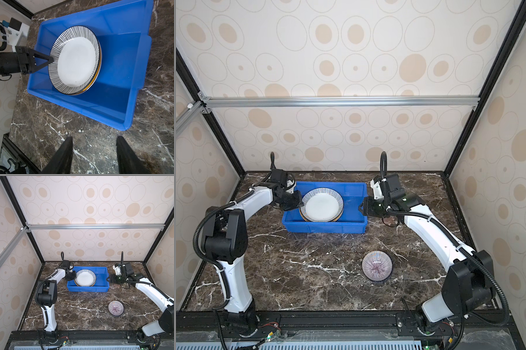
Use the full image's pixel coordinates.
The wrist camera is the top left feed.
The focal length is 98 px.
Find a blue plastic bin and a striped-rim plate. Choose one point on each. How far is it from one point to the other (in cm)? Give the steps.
Blue plastic bin: at (138, 72), depth: about 17.3 cm
Striped-rim plate: at (76, 60), depth: about 34.9 cm
Gap in the image plane: about 15.7 cm
Depth gap = 34.9 - 17.3 = 17.6 cm
Straight-line distance = sqrt(gap in the image plane^2 + depth gap^2) = sqrt(15.7^2 + 17.6^2) = 23.6 cm
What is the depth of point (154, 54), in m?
0.251
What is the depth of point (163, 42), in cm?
24.4
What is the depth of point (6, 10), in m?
0.551
